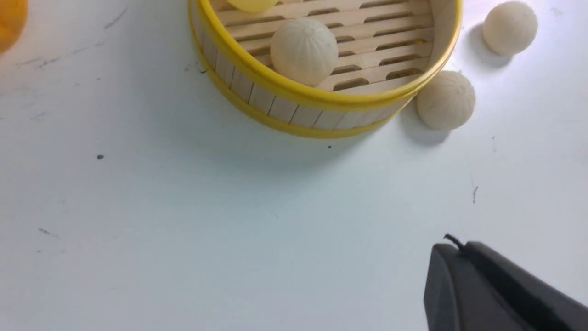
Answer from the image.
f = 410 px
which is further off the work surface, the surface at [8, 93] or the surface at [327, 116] It's the surface at [327, 116].
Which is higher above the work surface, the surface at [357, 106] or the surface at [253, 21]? It's the surface at [357, 106].
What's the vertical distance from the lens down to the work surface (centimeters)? The camera is at 31.0 centimeters.
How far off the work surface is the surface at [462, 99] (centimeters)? It's 3.8 centimeters up.
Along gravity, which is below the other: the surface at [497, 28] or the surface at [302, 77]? The surface at [497, 28] is lower.
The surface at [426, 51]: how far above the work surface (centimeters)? Its height is 3.6 centimeters.
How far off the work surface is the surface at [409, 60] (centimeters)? Its height is 3.1 centimeters.
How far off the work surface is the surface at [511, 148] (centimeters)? Its height is 0.0 centimeters.
